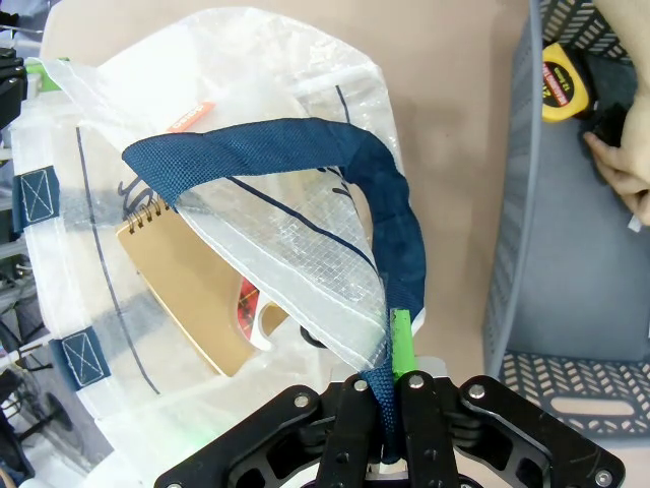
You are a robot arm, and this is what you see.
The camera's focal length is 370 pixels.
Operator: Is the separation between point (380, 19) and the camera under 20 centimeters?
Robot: No
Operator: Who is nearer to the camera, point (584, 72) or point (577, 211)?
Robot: Point (584, 72)
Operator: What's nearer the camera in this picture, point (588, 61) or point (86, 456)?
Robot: Point (588, 61)
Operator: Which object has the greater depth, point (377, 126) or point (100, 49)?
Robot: Point (100, 49)
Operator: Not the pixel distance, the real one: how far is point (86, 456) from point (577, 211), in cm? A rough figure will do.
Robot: 309 centimeters
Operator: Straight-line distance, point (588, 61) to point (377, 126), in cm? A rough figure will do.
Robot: 21 centimeters
